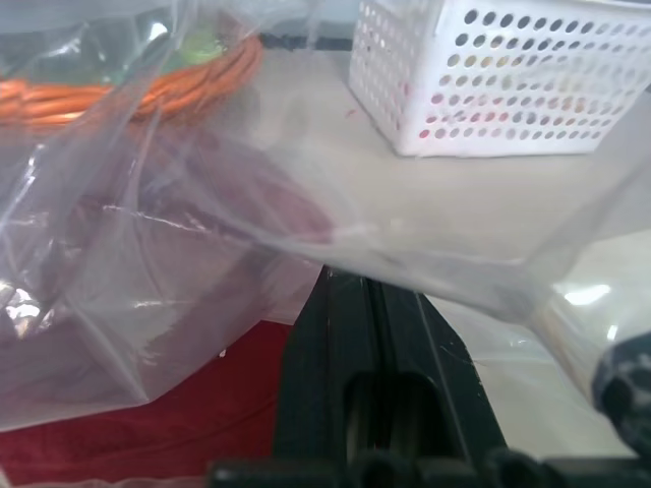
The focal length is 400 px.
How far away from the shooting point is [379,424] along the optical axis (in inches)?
2.56

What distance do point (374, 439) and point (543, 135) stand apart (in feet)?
1.20

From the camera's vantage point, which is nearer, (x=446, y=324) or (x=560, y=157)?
(x=446, y=324)

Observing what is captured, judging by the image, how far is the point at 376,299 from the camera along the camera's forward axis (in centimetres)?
7.1

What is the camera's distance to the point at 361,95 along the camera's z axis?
37.9 centimetres

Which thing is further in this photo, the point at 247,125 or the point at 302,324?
the point at 247,125

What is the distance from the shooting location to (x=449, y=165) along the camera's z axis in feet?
1.09

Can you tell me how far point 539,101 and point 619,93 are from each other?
8.4cm

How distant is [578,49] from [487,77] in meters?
0.08

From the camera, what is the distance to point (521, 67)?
0.30 m

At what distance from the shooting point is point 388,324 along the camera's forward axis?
6.6 centimetres

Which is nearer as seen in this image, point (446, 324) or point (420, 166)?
point (446, 324)

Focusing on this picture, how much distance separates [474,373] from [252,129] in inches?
10.72

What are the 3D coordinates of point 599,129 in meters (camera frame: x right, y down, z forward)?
(0.255, -0.108, 0.366)

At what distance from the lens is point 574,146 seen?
37.1 centimetres

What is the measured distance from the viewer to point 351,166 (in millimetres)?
308

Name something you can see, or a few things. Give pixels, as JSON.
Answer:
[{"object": "clear plastic bag", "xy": [202, 235]}]

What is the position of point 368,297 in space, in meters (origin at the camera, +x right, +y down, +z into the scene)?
(0.008, 0.009, 0.072)
